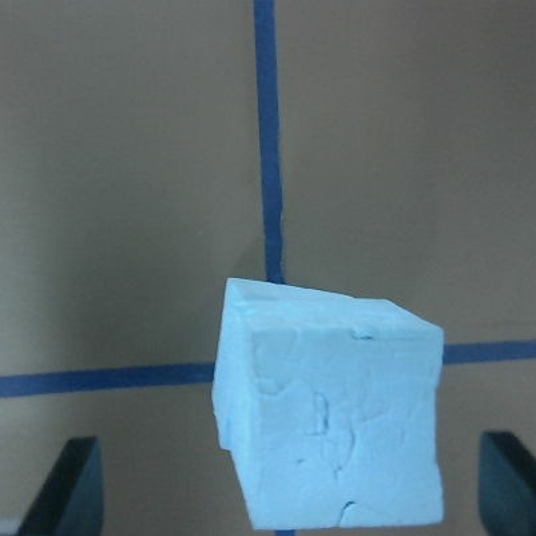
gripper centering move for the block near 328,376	right 0.015 m and up 0.009 m
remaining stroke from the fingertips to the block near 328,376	0.027 m
